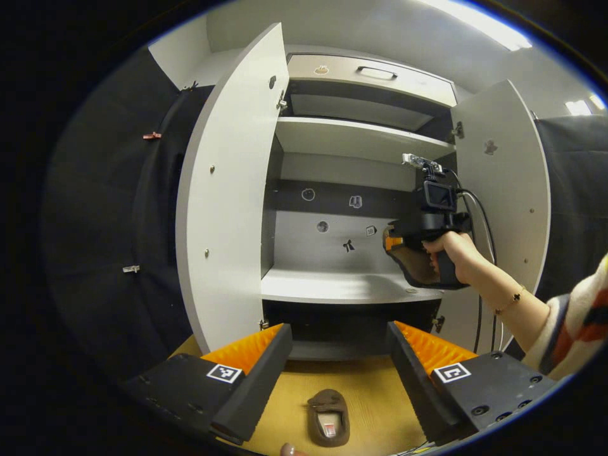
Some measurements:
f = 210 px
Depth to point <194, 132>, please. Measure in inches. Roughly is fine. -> Depth: 6 in.
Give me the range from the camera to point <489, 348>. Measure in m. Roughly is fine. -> Estimated at 0.19 m.
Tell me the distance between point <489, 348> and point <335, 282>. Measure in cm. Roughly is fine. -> Roughly 43 cm in a straight line.
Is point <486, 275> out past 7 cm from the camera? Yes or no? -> yes
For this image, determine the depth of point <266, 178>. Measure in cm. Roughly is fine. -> Looks like 49 cm.
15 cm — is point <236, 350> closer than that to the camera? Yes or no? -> yes
